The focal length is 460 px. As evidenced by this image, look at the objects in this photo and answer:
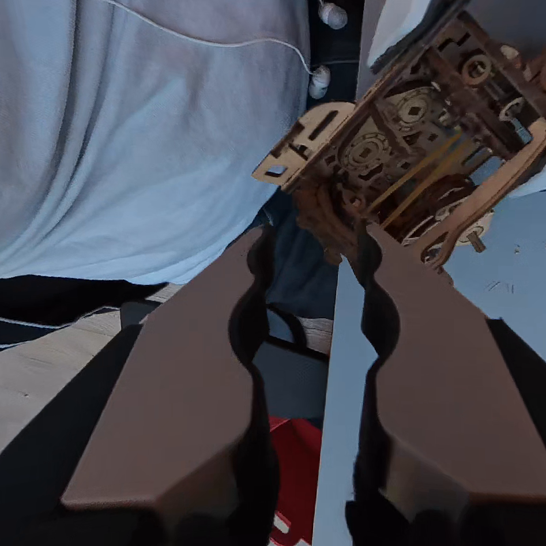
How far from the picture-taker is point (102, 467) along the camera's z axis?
0.232ft

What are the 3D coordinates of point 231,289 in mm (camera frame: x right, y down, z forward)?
(-8, 3, 107)

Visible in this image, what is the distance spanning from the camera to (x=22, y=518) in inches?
2.58

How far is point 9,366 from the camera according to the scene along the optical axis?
1.696 meters

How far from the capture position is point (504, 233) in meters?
0.198

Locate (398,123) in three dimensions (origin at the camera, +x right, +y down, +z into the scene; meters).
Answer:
(0.045, -0.053, 0.160)

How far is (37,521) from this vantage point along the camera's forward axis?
65mm

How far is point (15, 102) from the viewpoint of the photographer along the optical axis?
0.206m

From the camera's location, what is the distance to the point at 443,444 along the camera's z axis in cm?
6.8

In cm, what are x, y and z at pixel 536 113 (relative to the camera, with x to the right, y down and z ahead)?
(7.8, -4.7, 12.8)

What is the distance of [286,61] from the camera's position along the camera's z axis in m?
0.265

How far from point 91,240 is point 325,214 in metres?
0.191

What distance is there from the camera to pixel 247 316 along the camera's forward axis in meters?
0.102
